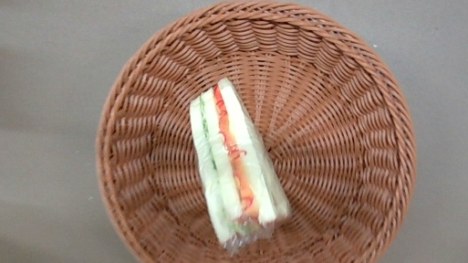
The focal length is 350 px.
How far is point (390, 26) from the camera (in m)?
0.35
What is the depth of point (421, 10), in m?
0.34
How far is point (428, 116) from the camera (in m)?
0.36
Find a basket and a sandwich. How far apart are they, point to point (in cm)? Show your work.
Basket: pixel (356, 101), depth ≈ 34.5 cm
Sandwich: pixel (234, 163), depth ≈ 28.1 cm
Difference across the image ≈ 12.7 cm
Depth difference = 34.5 − 28.1 = 6.4 cm
Straight-line distance = √(difference across the image² + depth difference²) = √(12.7² + 6.4²) = 14.2 cm
